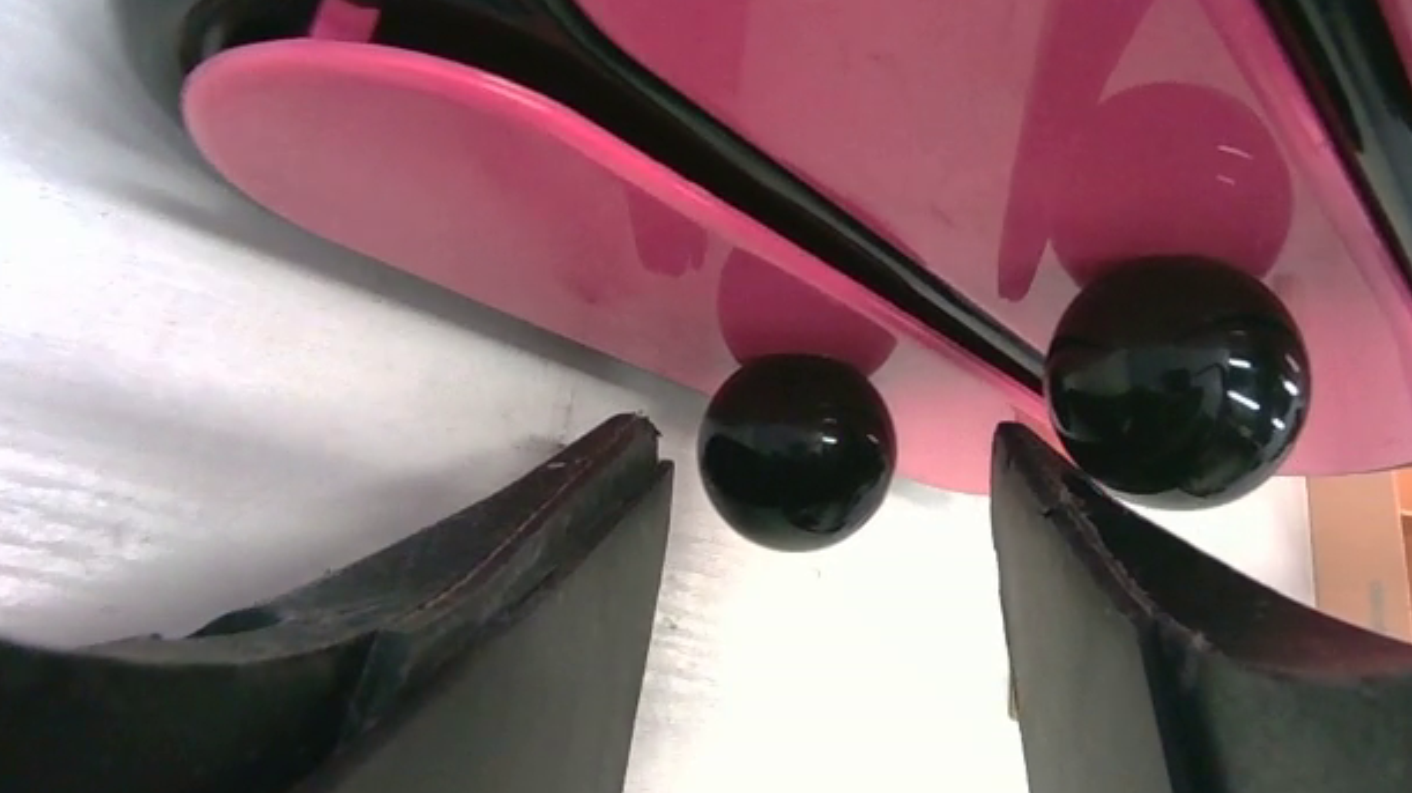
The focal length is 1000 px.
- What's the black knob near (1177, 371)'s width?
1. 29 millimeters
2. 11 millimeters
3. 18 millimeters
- 1
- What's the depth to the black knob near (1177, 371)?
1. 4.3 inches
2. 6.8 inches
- 1
